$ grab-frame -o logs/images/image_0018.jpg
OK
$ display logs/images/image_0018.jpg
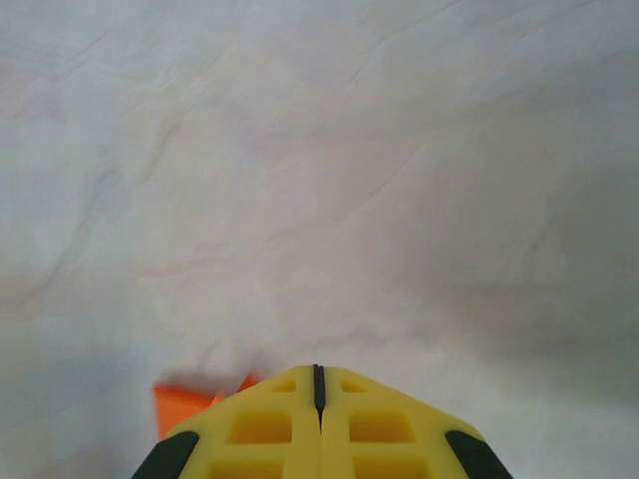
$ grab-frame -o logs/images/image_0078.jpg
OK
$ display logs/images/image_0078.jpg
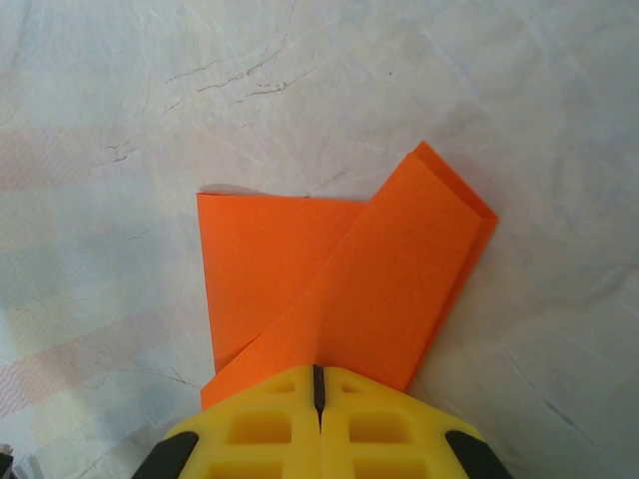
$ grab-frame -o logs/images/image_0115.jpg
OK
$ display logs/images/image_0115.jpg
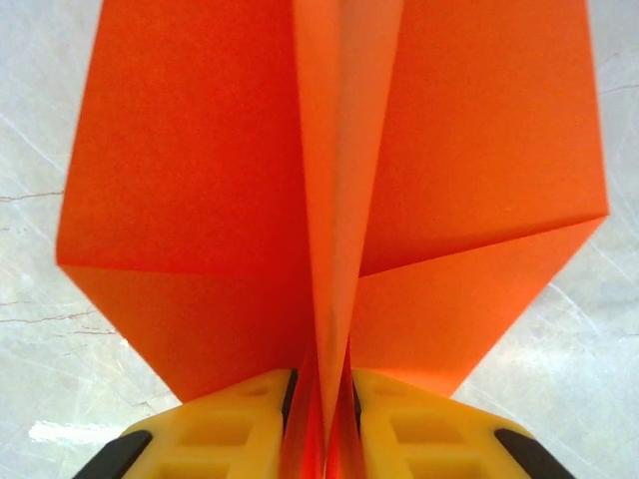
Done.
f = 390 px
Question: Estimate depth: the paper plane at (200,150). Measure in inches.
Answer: The z-distance from the camera to the paper plane at (200,150) is 3.3 inches.

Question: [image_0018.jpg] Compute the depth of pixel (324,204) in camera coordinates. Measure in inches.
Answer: Along the camera's viewing axis, pixel (324,204) is 5.1 inches out.

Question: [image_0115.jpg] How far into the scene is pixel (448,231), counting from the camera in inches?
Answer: From where the picture was taken, pixel (448,231) is about 3.4 inches away.

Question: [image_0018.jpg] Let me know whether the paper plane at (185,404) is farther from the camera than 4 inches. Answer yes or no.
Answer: yes

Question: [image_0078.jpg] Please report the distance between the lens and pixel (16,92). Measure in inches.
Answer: The depth of pixel (16,92) is 6.9 inches.

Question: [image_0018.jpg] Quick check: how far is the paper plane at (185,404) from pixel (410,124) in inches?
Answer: The Euclidean distance from the paper plane at (185,404) to pixel (410,124) measures 5.9 inches.

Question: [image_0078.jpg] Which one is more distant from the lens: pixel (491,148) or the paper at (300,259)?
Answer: Of the pair pixel (491,148) and the paper at (300,259), the one farther out is the paper at (300,259).

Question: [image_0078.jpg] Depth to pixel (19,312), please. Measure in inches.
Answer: The z-distance from the camera to pixel (19,312) is 10.1 inches.

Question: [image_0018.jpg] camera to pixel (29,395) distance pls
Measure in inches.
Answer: The range from the camera to pixel (29,395) is 11.6 inches.

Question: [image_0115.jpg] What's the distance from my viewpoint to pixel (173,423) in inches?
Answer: The camera sees pixel (173,423) at a depth of 2.6 inches.

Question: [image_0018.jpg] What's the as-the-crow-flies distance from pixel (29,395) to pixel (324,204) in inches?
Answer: The vector from pixel (29,395) to pixel (324,204) has a length of 11.9 inches.

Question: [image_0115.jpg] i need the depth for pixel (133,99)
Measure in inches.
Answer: The picture puts pixel (133,99) at a depth of 3.1 inches.

